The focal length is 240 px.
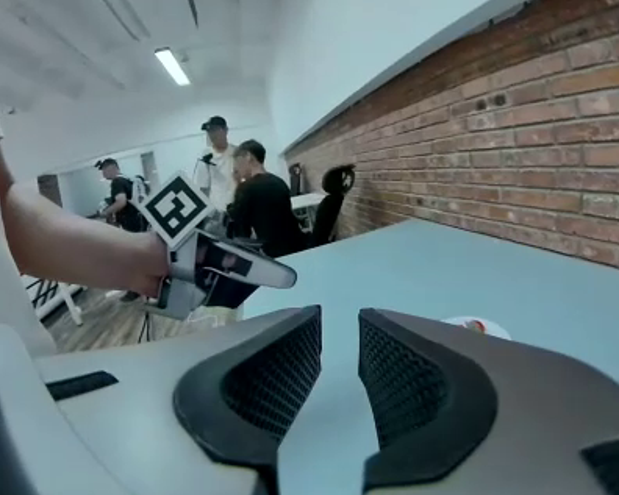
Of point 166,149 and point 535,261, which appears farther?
point 166,149

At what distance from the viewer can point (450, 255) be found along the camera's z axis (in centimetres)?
64.3

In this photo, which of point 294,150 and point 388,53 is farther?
point 294,150

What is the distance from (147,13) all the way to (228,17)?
104.2 centimetres

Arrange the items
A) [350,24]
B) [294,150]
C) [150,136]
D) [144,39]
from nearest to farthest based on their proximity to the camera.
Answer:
[350,24], [144,39], [294,150], [150,136]

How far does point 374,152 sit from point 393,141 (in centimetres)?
20.9

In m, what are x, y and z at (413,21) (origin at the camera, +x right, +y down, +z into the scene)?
(0.311, -0.685, 0.469)

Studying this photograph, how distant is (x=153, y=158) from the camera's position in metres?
3.931

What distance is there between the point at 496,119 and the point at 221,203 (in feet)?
6.550

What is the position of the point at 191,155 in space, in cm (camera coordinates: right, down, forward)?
(-223.7, -160.8, 398.5)

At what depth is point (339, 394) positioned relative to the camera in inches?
13.97

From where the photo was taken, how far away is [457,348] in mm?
71

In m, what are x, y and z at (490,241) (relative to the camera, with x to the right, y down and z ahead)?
(0.566, 0.006, 0.631)

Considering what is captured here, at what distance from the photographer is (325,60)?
1147 mm

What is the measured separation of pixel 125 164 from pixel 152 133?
2.747ft

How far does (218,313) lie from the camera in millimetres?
2019

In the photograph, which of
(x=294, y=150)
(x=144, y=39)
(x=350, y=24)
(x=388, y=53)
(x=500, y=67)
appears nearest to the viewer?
(x=500, y=67)

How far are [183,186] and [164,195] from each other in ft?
0.074

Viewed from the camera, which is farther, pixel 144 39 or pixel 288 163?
pixel 288 163

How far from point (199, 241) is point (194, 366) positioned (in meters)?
0.193

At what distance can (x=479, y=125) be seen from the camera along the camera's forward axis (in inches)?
21.58

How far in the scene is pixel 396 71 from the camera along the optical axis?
2.331 ft

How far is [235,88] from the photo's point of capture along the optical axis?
3.725 m
